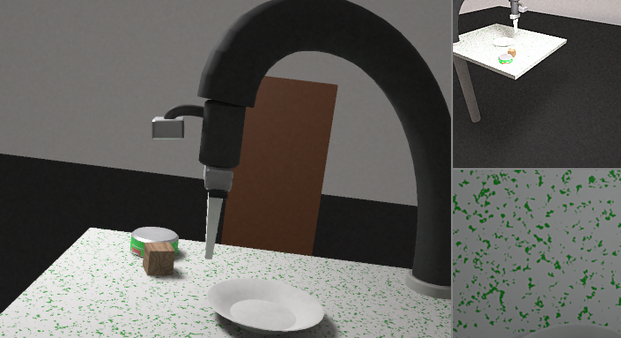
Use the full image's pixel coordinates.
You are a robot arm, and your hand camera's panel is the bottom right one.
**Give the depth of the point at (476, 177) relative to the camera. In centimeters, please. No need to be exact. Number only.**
24

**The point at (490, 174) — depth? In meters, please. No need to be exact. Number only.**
0.24

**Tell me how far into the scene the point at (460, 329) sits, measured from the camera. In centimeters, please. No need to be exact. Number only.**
25

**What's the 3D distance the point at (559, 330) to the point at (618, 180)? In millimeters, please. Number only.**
133

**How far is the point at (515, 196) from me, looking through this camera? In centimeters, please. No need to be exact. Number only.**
24

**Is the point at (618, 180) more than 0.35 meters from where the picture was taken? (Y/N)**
N

